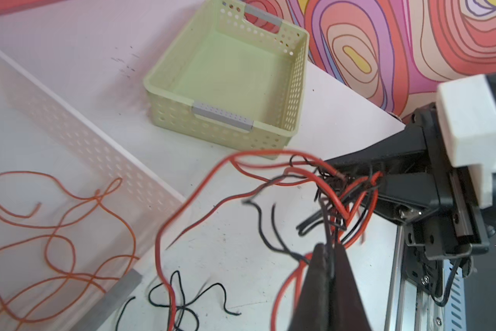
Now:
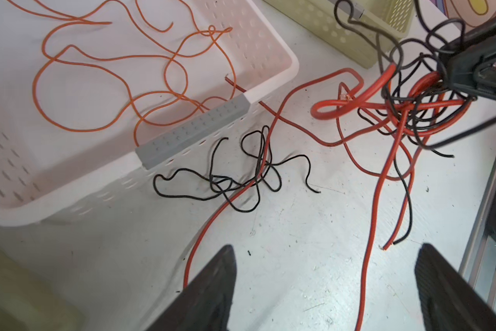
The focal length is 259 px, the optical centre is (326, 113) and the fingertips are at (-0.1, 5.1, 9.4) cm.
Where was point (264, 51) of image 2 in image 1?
[157, 197]
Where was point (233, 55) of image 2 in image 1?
[125, 205]
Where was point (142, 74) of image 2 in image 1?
[16, 267]
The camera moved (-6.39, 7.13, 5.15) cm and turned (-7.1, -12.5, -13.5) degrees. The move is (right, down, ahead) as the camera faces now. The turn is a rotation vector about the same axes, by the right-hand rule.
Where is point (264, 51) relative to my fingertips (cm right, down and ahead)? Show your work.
Match in image 1: (157, 197)
Lens distortion: small, but non-square pixels can throw off triangulation
Estimated depth: about 26.9 cm
Right of the camera: about -6.4 cm
Down from the camera: about -6.0 cm
Offset = (right, down, depth) - fingertips = (-6.4, -6.0, 26.9) - (-0.1, 5.1, 9.4) = (-6.3, -11.1, 17.5) cm
Would the fingertips close on that exact spot? no
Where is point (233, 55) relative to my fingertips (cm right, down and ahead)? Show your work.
Match in image 1: (125, 205)
Lens distortion: small, but non-square pixels can throw off triangulation
Estimated depth: about 31.0 cm
Right of the camera: about -11.2 cm
Down from the camera: about -6.5 cm
Offset = (right, down, depth) - fingertips = (-11.2, -6.5, 31.0) - (-0.1, 5.1, 9.4) = (-11.1, -11.6, 21.6) cm
Would the fingertips close on that exact spot? no
